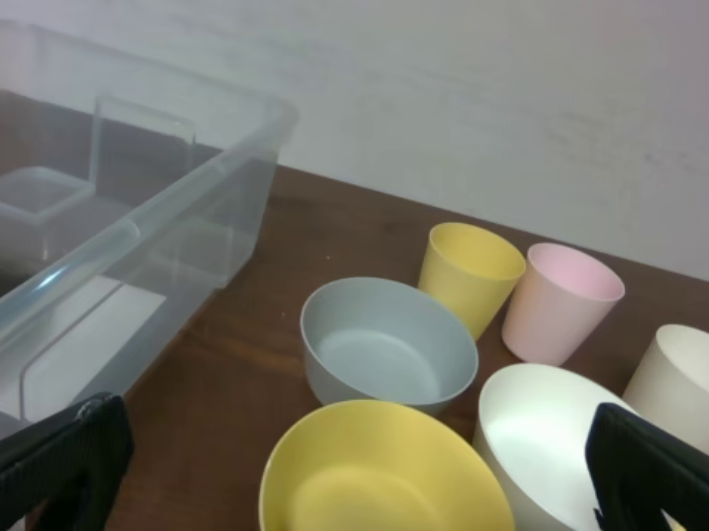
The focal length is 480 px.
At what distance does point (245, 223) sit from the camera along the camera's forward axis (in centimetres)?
37.3

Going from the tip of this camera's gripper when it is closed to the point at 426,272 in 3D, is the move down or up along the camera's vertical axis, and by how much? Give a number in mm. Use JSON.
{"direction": "up", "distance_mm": 29}

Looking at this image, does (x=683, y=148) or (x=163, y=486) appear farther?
(x=683, y=148)

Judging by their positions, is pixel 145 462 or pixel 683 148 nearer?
pixel 145 462

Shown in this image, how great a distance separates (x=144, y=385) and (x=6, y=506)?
0.800 ft

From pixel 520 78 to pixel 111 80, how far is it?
41.1cm

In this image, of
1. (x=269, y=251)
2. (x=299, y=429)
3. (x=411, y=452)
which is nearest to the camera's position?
(x=299, y=429)

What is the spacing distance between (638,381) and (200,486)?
288 millimetres

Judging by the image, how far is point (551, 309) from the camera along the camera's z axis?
14.09 inches

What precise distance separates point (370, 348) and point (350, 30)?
0.361m

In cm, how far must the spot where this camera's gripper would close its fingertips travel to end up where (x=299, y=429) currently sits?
15.3

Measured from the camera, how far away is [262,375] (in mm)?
318

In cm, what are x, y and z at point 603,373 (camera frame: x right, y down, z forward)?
(21.4, 9.3, 41.0)

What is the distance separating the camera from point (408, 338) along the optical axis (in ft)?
1.206

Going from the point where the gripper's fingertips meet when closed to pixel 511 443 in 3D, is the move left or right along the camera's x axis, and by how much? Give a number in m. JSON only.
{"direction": "right", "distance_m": 0.106}

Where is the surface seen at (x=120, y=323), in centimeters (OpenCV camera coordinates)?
(-11.6, 2.9, 23.5)

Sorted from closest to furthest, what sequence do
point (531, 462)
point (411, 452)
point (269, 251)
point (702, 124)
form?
point (411, 452), point (531, 462), point (269, 251), point (702, 124)

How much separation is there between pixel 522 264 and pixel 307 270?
7.19 inches

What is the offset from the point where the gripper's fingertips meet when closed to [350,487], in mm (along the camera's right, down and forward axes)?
(-1, 88, 169)

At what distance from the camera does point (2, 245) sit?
360 millimetres

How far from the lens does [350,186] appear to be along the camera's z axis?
23.90 inches

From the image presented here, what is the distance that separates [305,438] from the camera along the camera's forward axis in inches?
9.57

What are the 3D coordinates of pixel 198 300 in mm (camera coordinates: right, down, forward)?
(-112, 25, 344)

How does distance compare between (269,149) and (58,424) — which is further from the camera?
(269,149)

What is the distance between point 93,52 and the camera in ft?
1.270

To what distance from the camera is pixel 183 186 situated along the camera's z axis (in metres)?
0.233

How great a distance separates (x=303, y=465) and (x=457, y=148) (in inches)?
17.17
